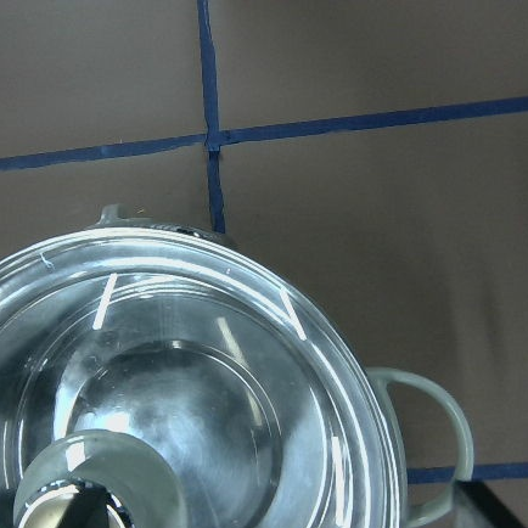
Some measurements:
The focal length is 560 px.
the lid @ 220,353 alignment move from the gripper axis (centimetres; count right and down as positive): (-2, -1)
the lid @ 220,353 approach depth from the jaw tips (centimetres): 17
